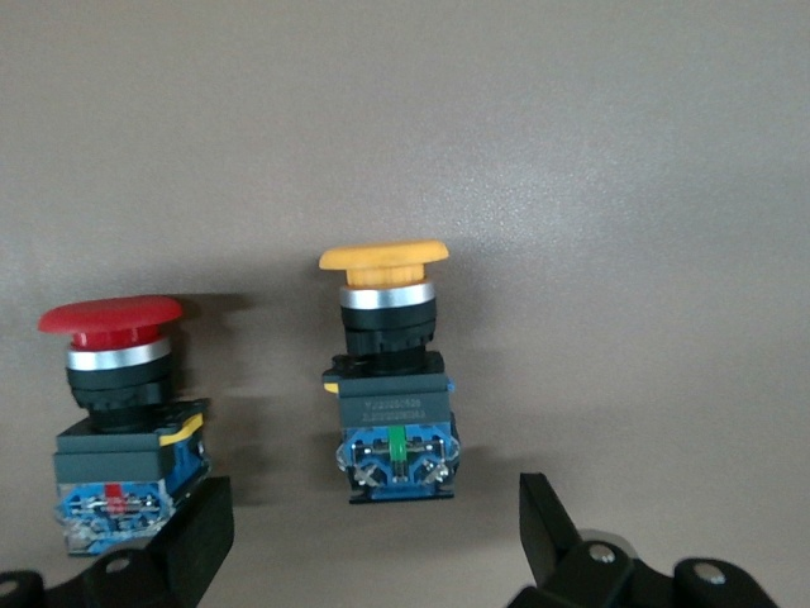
**If the wrist camera rolled 180 degrees about its lens axis, on which side of the red-capped button @ column 110, row 323 would the yellow cap @ column 375, row 265 appear, left or right?**
left

**Which sideways nudge to the yellow cap @ column 375, row 265 is the risky one with the red-capped button @ column 110, row 323 nearby, right or left from the camera's view?**
left

